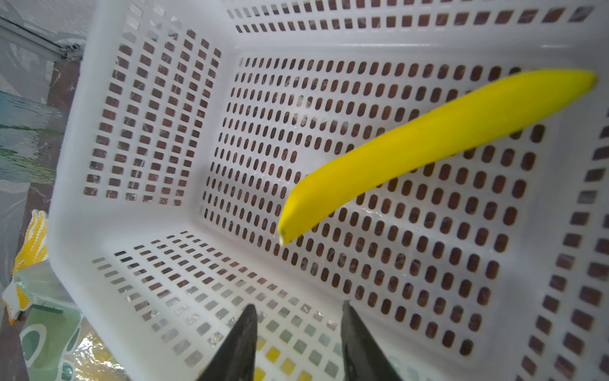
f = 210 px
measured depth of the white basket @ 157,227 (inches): 8.4
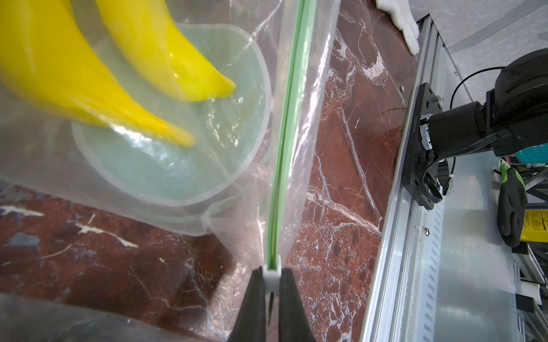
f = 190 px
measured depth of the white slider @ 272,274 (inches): 3.4
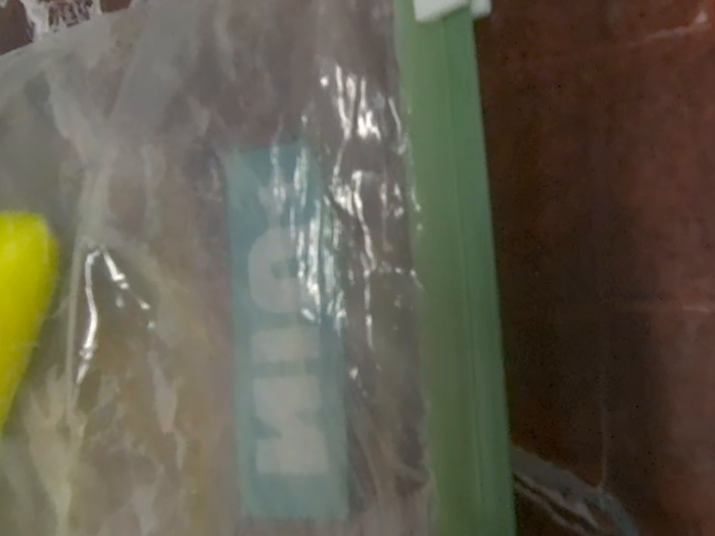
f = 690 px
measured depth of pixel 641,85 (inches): 3.9
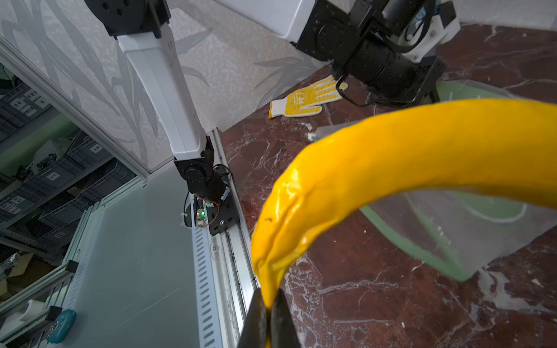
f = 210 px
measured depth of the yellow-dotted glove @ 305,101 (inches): 24.4
